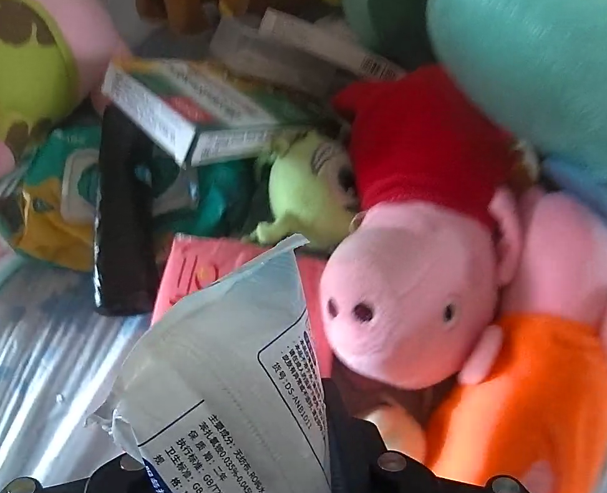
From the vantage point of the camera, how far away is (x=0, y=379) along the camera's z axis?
0.600 ft

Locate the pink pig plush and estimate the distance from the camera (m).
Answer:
(414, 292), 0.145 m

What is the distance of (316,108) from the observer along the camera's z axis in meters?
0.26

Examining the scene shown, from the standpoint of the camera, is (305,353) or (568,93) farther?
(568,93)

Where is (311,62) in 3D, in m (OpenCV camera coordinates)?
(0.009, -0.135, 0.260)

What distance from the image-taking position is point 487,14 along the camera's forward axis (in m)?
0.12

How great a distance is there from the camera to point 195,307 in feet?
0.27

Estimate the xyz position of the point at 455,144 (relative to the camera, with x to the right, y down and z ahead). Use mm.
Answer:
(78, -53, 182)

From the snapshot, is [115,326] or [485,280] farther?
[115,326]

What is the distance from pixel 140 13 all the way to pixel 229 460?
0.39m

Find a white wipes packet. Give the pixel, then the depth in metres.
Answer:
(234, 410), 0.074 metres

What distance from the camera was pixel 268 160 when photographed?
226 millimetres

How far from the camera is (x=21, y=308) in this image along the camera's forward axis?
0.674ft

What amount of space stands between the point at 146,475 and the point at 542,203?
0.21 meters

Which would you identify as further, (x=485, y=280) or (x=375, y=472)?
(x=485, y=280)

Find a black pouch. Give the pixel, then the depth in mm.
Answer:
[121, 218], 199 mm

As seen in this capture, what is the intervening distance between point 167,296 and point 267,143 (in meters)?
0.10

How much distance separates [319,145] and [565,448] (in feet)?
0.64

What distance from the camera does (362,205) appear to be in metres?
0.21

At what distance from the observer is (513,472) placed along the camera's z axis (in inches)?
4.61
